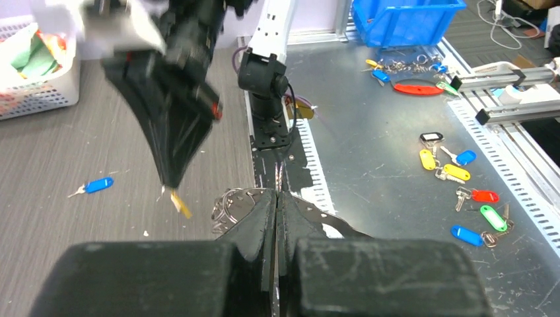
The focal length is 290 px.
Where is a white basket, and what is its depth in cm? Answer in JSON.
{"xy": [32, 96], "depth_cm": 57.4}
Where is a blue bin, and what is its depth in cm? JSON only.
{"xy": [395, 22], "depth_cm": 72.0}
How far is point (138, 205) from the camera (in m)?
0.502
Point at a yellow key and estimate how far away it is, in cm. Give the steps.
Position in the image: (452, 170)
Edges: (444, 166), (470, 177)
Span in pixels = √((470 − 444)² + (177 − 166)²) = 28 px
True span ≈ 5.1 cm
Depth = focal length × true span / span in pixels = 290 × 5.1 / 28 = 52.8 cm
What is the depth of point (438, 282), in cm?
3.1
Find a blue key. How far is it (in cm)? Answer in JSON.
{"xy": [465, 234], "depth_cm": 46.9}
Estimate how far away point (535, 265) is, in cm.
44.7
